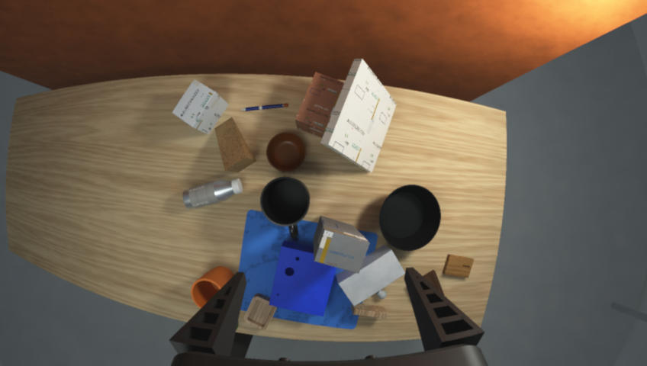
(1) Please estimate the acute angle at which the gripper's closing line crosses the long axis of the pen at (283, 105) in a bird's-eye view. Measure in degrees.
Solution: 3
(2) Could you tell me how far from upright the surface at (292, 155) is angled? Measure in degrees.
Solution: 88
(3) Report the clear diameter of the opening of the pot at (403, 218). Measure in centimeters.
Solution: 12.9
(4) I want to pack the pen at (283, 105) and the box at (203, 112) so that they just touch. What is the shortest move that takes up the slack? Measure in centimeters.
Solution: 3.3
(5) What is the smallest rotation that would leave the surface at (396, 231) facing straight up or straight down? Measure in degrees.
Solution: 0
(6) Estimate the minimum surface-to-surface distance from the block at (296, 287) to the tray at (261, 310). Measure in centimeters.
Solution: 0.9
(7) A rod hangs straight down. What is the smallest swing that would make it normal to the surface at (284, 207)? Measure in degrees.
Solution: 0
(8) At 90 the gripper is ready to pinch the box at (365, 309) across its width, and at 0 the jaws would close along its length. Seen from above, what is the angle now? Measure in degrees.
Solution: 14
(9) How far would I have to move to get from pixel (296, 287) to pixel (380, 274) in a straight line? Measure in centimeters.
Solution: 16.7
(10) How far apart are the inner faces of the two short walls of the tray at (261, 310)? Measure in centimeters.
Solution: 6.1
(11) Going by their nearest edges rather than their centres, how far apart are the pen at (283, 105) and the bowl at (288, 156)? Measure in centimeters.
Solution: 6.0
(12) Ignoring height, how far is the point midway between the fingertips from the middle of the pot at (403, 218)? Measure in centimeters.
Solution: 18.7
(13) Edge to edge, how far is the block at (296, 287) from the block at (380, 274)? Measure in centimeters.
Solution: 1.1
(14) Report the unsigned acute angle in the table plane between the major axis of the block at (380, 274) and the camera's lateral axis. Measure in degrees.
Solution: 32
